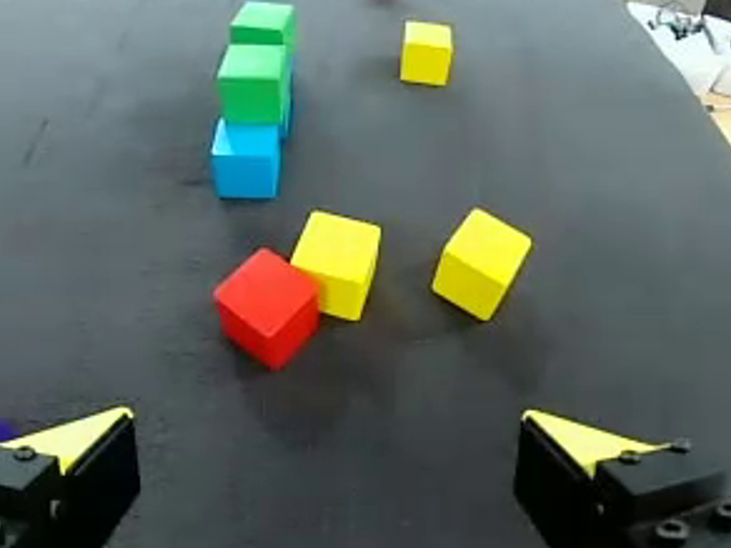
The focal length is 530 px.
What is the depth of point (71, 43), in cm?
37.5
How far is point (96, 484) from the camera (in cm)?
7.9
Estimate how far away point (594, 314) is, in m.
0.23
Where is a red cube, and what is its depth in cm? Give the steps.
Position in the image: (264, 306)
Edges: (234, 271), (304, 342)
Size in pixels = sqrt((304 - 234)^2 + (342 - 271)^2) = 100 px
Physical size: about 4.0 cm
Distance from the camera = focal length * physical size / size in pixels = 530 * 4.0 / 100 = 21.2 cm
